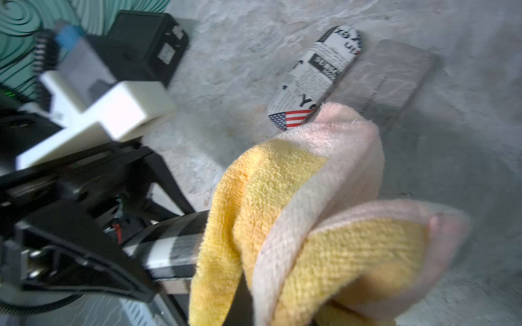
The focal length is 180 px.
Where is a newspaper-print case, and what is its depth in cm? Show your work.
Location: (313, 81)
Endpoints: (274, 124), (354, 28)
Apparent size = sqrt((354 - 274)**2 + (124 - 28)**2) = 125 px
Real size ~ 17.4 cm
Depth = focal length * real size / apparent size = 180 * 17.4 / 125 = 25.1 cm
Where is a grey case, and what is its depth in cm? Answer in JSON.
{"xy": [395, 79], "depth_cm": 21.5}
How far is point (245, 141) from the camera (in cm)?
31.1
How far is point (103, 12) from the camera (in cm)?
47.1
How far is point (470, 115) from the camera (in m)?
0.209
